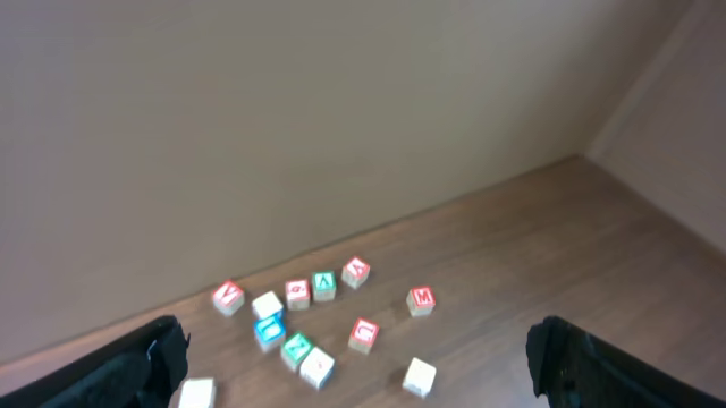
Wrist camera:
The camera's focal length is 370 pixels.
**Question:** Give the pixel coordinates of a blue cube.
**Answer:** [271, 329]

